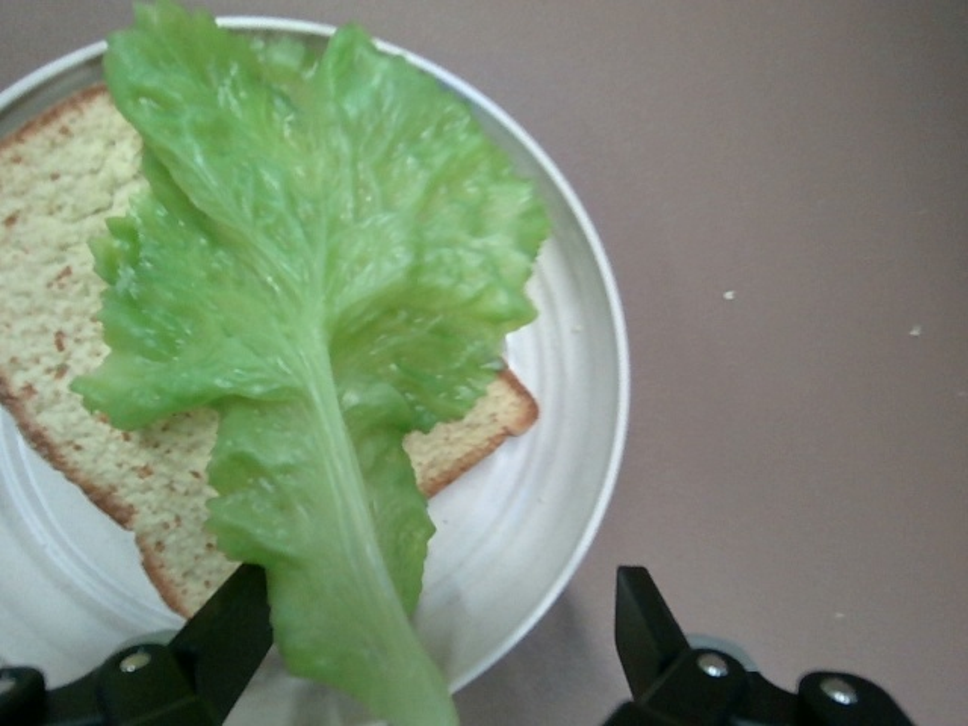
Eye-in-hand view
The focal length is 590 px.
Input: Where's the bread slice at (74,316) relative to the claw, left or right?
Output: left
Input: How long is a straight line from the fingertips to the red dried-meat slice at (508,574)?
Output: I'd need a view that shows the red dried-meat slice, and this one doesn't.
